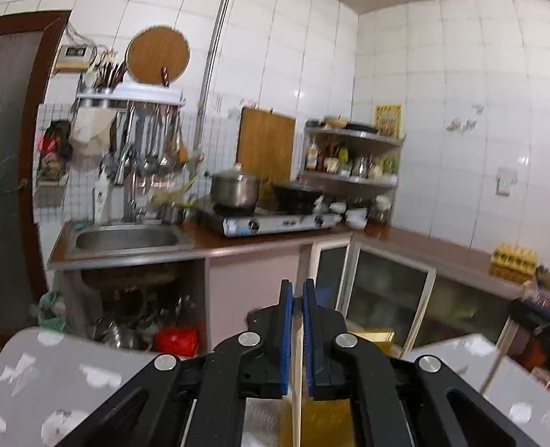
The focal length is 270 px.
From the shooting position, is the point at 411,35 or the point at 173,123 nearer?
the point at 173,123

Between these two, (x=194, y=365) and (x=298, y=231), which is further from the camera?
(x=298, y=231)

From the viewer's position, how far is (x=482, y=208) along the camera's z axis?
54.05 inches

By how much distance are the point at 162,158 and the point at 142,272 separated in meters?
0.637

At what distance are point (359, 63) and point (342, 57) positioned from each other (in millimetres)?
192

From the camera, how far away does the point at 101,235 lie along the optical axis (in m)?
0.999

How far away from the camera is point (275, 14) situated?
1.498m

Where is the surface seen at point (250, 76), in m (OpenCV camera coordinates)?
(-0.176, -0.943, 1.541)

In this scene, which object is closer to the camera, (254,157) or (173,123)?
(173,123)

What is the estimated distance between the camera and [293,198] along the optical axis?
4.916ft

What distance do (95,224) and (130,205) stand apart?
0.217 metres

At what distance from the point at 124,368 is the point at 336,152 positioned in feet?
6.150

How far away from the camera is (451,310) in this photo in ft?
3.649

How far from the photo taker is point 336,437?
0.769ft

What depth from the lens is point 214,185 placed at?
1278 millimetres

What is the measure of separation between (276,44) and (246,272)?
1518 mm

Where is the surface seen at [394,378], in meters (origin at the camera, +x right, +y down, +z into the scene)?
(0.031, 0.042, 0.059)

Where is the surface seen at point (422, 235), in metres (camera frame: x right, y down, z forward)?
(1.023, 0.086, 1.671)

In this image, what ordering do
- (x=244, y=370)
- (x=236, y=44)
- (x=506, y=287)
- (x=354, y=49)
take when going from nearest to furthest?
(x=244, y=370) < (x=506, y=287) < (x=236, y=44) < (x=354, y=49)

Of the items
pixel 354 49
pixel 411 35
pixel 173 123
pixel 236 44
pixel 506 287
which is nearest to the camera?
pixel 506 287

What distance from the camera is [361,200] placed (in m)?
2.078

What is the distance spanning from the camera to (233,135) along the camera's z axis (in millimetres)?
1584

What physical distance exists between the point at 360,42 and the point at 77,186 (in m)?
2.507
